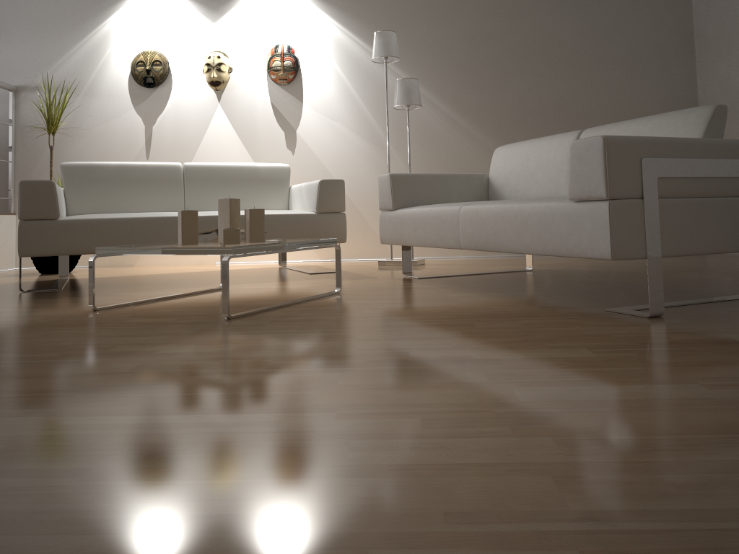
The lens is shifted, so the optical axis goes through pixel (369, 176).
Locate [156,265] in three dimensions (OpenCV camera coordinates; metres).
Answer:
(-1.69, 0.72, 5.03)

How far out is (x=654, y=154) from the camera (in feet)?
6.66

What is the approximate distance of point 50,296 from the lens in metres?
3.04

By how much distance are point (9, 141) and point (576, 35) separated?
4656 millimetres

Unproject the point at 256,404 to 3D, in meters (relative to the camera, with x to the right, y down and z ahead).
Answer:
(-0.21, 0.42, 1.17)

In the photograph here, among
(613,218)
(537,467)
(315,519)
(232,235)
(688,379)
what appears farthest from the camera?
(232,235)

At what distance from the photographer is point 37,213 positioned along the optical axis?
3214mm

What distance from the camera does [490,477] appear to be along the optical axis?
2.69ft

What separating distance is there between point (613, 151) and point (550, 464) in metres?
1.31

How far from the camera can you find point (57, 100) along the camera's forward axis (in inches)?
204

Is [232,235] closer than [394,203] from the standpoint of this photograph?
Yes

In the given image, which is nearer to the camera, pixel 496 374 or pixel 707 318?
pixel 496 374

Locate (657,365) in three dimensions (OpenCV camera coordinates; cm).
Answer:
(63, 41, 138)

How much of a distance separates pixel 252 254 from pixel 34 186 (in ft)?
5.19

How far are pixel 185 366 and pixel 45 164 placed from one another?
14.1 feet

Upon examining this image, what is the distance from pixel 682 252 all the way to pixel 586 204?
0.35 metres

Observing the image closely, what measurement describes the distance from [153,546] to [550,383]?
2.74 feet

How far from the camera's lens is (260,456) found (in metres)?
0.91

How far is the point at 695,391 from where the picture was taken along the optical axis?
1.18m

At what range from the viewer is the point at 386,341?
5.66ft

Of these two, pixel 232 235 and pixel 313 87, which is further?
pixel 313 87

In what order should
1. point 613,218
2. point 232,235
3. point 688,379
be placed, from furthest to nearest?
1. point 232,235
2. point 613,218
3. point 688,379

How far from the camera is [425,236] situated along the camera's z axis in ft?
9.97
